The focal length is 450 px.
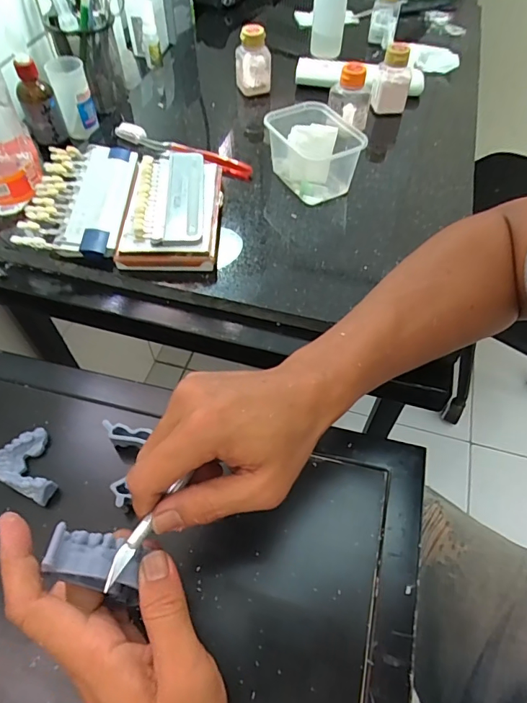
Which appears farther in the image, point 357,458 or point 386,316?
point 357,458

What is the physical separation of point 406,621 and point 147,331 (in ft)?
1.102

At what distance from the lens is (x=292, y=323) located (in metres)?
0.425

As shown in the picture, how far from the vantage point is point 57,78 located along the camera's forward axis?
571 millimetres

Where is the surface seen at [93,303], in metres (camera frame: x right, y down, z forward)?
(-0.182, -0.049, 0.482)

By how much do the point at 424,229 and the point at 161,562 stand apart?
417mm

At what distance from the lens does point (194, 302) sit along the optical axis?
44.0 centimetres

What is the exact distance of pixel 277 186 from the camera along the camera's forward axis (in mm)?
535

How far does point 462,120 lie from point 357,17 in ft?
1.324

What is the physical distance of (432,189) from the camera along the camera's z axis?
53.2 cm

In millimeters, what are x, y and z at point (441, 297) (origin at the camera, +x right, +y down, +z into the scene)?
(134, -39, 338)

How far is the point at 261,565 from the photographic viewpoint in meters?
0.348

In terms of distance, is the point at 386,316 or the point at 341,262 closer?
the point at 386,316

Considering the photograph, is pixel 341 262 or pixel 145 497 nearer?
pixel 145 497

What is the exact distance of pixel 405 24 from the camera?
939 millimetres

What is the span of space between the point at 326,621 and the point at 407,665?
0.206 feet

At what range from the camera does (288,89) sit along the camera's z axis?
679mm

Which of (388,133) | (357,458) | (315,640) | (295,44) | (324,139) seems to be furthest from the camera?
(295,44)

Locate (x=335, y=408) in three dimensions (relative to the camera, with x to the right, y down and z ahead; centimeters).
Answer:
(4.8, 3.9, 29.5)

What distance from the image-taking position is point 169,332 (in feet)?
1.428

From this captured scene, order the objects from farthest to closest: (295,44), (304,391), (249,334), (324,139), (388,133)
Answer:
(295,44), (388,133), (324,139), (249,334), (304,391)

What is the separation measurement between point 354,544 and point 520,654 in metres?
0.226

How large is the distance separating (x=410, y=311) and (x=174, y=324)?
243 millimetres
